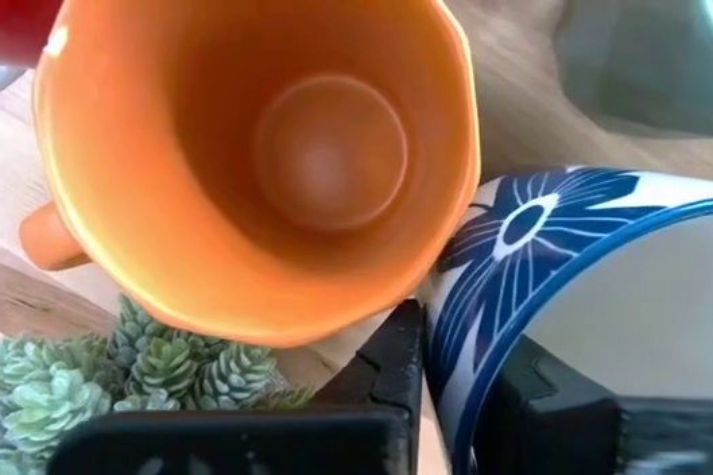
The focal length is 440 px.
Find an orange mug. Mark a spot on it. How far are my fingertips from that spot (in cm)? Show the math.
Where the fingertips would meet: at (440, 318), depth ≈ 10.9 cm
Orange mug: at (258, 126), depth ≈ 16.7 cm
Forward = object depth - fingertip depth = 16.7 - 10.9 = 5.8 cm
Right of the fingertips ≈ -6.4 cm
Down from the fingertips ≈ -6.3 cm
Straight-line distance = sqrt(forward^2 + right^2 + down^2) = sqrt(5.8^2 + (-6.4)^2 + (-6.3)^2) = 10.7 cm
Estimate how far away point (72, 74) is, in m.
0.087
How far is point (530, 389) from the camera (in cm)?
6.4
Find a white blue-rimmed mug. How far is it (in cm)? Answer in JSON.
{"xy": [596, 247], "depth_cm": 6.6}
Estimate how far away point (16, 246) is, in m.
0.234
